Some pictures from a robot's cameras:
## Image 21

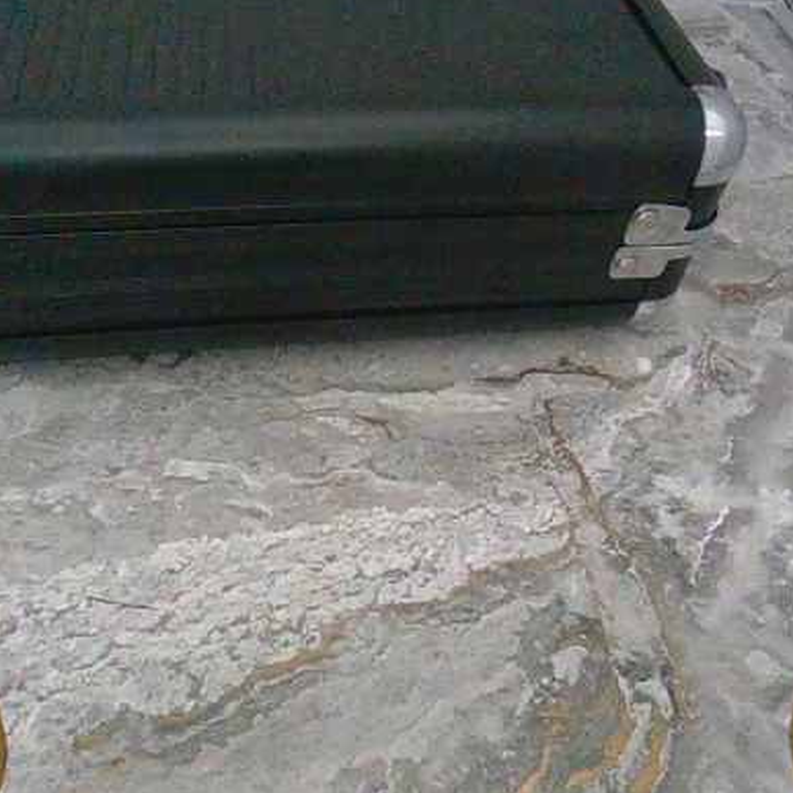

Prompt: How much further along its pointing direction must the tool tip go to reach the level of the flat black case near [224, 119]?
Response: Approx. 95 millimetres

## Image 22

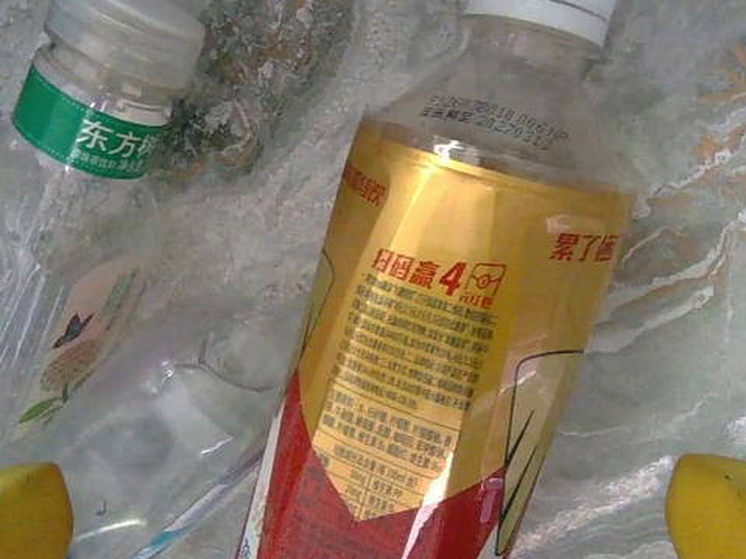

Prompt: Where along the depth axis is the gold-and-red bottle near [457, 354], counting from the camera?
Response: Approx. 119 millimetres

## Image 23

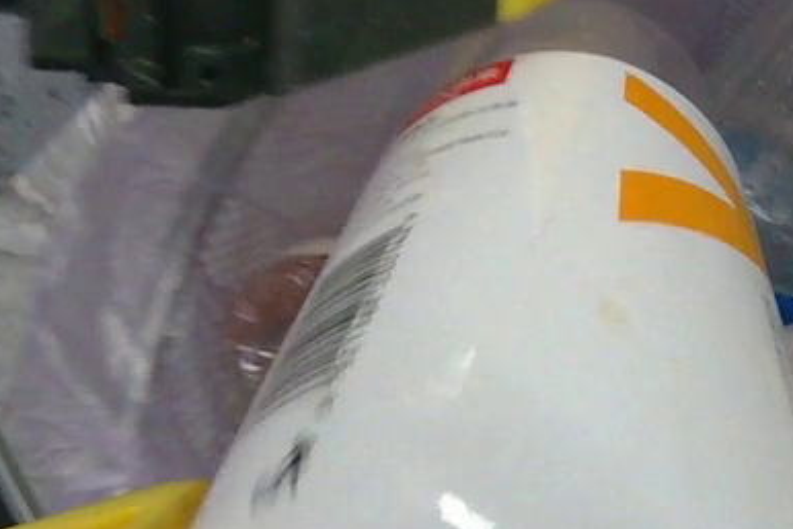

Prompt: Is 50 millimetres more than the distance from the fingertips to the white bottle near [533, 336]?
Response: Yes

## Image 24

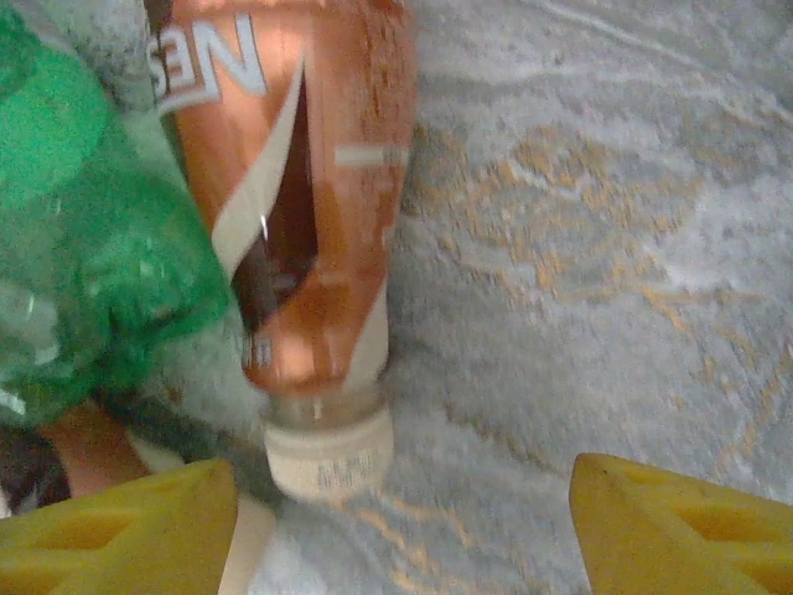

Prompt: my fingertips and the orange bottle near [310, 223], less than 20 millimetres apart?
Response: No

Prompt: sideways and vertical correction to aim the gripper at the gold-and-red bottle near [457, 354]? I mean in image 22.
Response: Right 17 millimetres; up 4 millimetres

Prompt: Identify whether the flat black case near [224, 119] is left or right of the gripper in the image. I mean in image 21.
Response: Left

